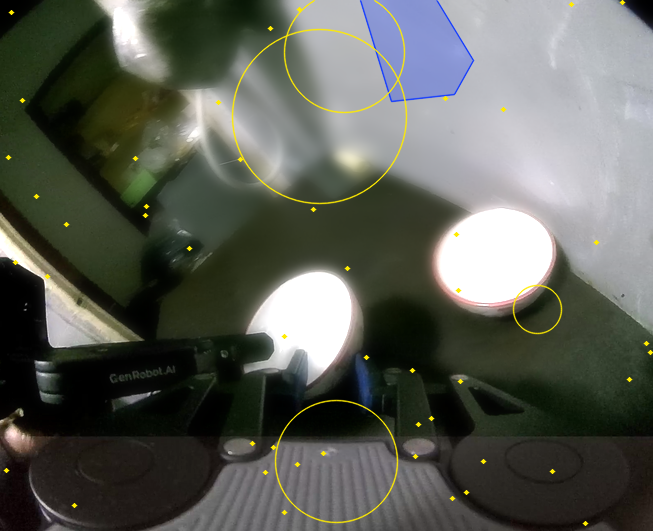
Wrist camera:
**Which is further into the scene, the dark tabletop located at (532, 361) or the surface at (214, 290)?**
From the camera's viewpoint, the farther of the dark tabletop located at (532, 361) and the surface at (214, 290) is the surface at (214, 290).

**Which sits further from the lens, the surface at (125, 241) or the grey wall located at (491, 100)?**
Of the two, the grey wall located at (491, 100) and the surface at (125, 241), the farther is the surface at (125, 241).

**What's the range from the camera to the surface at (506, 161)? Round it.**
From where the picture was taken, the surface at (506, 161) is about 0.17 m away.

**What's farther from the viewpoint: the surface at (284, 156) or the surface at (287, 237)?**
Of the two, the surface at (284, 156) and the surface at (287, 237), the farther is the surface at (284, 156).

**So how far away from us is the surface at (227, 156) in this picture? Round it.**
The surface at (227, 156) has a depth from the camera of 1.07 m.

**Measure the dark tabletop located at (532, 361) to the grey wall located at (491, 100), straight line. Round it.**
The estimated distance from the grey wall located at (491, 100) to the dark tabletop located at (532, 361) is 0.16 m.

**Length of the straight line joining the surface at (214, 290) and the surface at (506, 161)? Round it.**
The vector from the surface at (214, 290) to the surface at (506, 161) has a length of 0.44 m.

